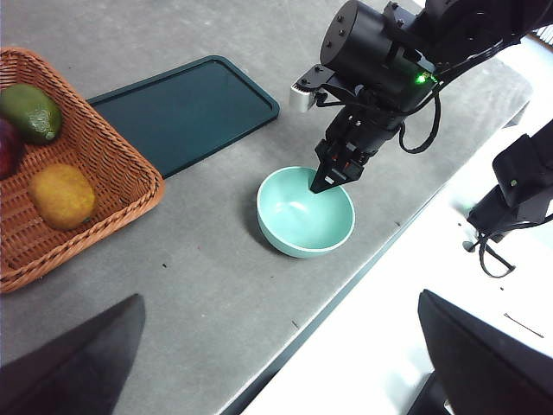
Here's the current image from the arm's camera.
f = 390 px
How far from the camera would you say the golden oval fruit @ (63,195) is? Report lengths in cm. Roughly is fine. 39 cm.
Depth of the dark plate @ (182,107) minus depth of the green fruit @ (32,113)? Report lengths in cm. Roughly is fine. 14 cm.
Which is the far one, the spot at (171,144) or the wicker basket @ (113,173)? The spot at (171,144).
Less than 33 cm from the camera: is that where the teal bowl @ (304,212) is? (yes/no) No.
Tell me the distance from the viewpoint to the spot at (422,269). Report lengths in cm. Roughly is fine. 51 cm.
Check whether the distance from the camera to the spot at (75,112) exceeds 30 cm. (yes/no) Yes.
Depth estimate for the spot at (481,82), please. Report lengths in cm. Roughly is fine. 84 cm.
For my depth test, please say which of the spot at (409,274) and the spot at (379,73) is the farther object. The spot at (409,274).
